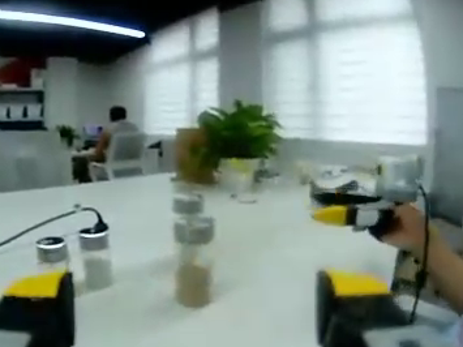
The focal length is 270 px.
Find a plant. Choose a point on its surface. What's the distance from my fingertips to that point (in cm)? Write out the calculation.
Where the fingertips would meet: at (191, 258), depth ≈ 12.4 cm
Plant: at (243, 132), depth ≈ 106.5 cm
Forward = object depth - fingertip depth = 106.5 - 12.4 = 94.1 cm
Right of the fingertips ≈ 18.6 cm
Down from the fingertips ≈ -13.5 cm
Total distance = √(forward² + right² + down²) = √(94.1² + 18.6² + (-13.5)²) = 96.9 cm
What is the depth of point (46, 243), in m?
0.317
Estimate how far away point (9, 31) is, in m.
3.807
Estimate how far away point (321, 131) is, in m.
2.414
